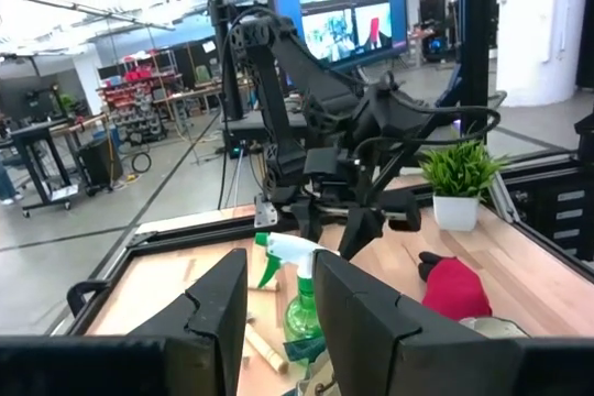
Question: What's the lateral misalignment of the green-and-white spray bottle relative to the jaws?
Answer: right 1.4 inches

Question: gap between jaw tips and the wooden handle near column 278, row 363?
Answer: 14.3 inches

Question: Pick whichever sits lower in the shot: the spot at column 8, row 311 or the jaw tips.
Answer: the spot at column 8, row 311

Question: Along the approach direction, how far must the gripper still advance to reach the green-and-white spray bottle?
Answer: 10.0 inches

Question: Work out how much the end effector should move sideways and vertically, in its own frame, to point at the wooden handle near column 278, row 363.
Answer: right 1.0 inches / down 10.8 inches

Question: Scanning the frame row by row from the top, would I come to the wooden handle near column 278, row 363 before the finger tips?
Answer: no

